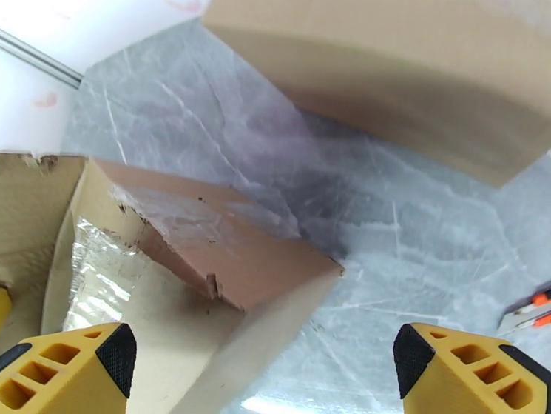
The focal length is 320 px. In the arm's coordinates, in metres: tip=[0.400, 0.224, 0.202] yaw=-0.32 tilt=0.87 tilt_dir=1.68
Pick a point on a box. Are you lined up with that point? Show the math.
Box: pixel (428, 56)
Where the gripper would land, going straight down: (360, 300)
Gap right in the image: about 0.068 m
Gap up in the image: about 0.110 m
Image right, in the arm's axes = (cos(yaw), sin(yaw)) = (cos(-0.32), sin(-0.32)) = (0.949, -0.315)
Image up, in the arm's axes = (-sin(yaw), cos(yaw)) = (0.315, 0.949)
Move = gap right * image right + gap up * image up = 0.068 * (0.949, -0.315) + 0.110 * (0.315, 0.949) = (0.099, 0.083) m
Goal = tip + move = (0.400, 0.224) + (0.099, 0.083) = (0.499, 0.307) m
Distance to move = sqrt(0.099^2 + 0.083^2) = 0.129 m
Lined up (within 0.02 m)? 0.129 >= 0.02, so no
